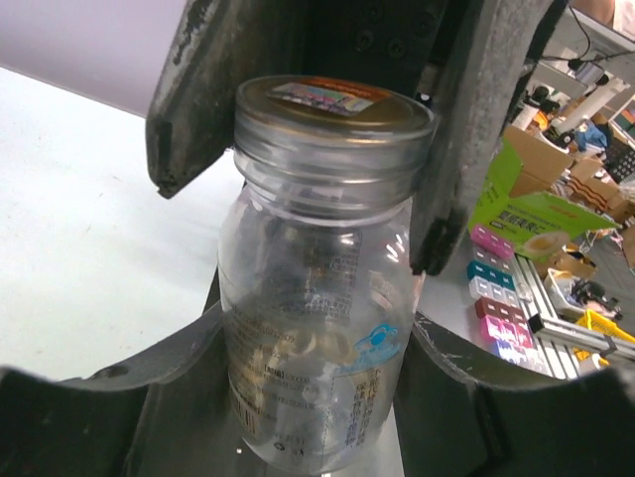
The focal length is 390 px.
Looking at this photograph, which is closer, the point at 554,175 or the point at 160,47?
the point at 160,47

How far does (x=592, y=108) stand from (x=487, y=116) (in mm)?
1400

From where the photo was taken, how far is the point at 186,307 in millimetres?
461

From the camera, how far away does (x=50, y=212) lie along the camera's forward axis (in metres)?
0.476

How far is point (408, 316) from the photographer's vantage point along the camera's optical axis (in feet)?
0.339

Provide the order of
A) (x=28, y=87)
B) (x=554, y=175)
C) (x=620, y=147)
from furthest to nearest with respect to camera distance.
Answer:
(x=620, y=147) > (x=554, y=175) > (x=28, y=87)

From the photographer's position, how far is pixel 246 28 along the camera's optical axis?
0.083 m

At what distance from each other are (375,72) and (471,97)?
71mm

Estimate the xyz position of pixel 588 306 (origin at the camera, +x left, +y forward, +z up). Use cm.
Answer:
(-146.7, 210.2, -35.5)

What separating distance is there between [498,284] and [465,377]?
2.283 ft

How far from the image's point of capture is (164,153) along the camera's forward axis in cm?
6.9

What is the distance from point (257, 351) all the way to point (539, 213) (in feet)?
2.619

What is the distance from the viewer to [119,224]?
504mm

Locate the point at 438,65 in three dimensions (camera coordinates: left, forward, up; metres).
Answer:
(-0.037, 0.122, 0.056)

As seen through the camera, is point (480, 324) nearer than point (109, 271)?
No

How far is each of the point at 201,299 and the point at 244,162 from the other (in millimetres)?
425

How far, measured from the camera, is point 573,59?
0.755 metres

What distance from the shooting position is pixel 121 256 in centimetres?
47.3

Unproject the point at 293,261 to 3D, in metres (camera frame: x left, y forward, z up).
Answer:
(0.006, 0.087, -0.005)

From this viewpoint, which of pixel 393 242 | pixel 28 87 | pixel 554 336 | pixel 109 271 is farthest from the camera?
pixel 554 336

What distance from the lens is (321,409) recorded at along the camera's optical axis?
0.098 metres

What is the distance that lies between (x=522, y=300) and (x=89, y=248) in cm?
72.9

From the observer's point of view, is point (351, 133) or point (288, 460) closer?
point (351, 133)
